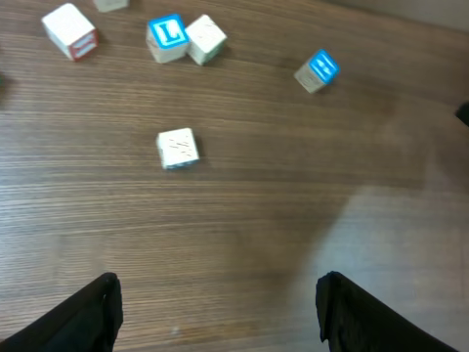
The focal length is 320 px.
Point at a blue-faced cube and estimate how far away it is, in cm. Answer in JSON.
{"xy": [318, 71], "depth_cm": 34.6}
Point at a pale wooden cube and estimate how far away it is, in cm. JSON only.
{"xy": [70, 29], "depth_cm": 27.5}
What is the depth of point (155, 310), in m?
0.294
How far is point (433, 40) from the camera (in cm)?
44.9
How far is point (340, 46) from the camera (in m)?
0.398
